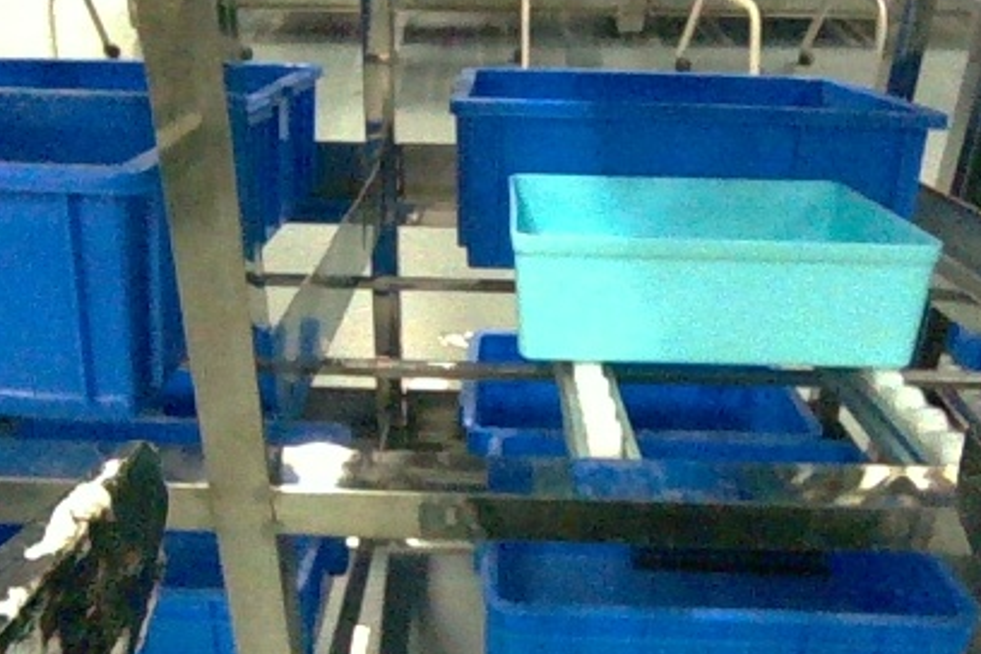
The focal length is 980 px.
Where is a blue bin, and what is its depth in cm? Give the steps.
Location: (522, 121)
Opposite edges: (458, 168), (919, 168)
Apparent size = 919 − 458 = 461 px
True size ≈ 45.1 cm
Depth = focal length × true size / apparent size = 980 × 45.1 / 461 = 95.9 cm
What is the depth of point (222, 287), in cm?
51.3
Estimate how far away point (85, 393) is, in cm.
61.9
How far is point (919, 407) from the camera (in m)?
0.69
